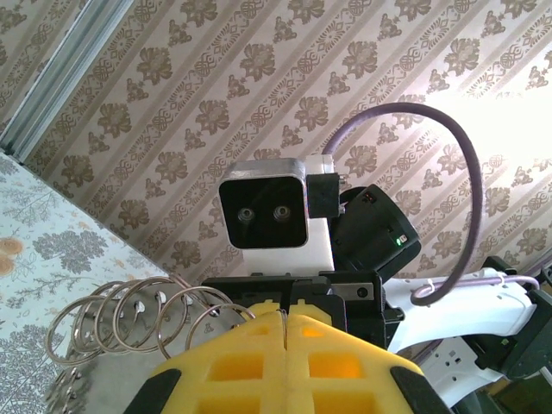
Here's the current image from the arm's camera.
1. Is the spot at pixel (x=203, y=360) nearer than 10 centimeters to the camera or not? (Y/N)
Y.
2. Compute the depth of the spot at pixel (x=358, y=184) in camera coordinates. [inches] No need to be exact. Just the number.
28
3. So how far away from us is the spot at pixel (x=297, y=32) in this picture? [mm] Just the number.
619
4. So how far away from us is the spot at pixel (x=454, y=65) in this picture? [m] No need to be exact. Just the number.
0.64
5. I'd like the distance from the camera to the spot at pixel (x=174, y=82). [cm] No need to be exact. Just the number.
64
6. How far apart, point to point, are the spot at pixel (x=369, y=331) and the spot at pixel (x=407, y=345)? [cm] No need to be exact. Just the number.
17
